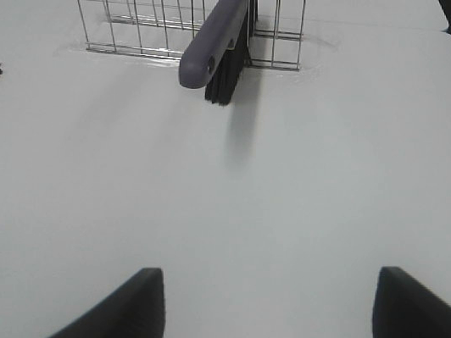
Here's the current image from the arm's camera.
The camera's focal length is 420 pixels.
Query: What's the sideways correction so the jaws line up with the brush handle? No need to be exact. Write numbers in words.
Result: left two inches
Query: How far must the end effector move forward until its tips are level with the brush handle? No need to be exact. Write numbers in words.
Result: thirteen inches
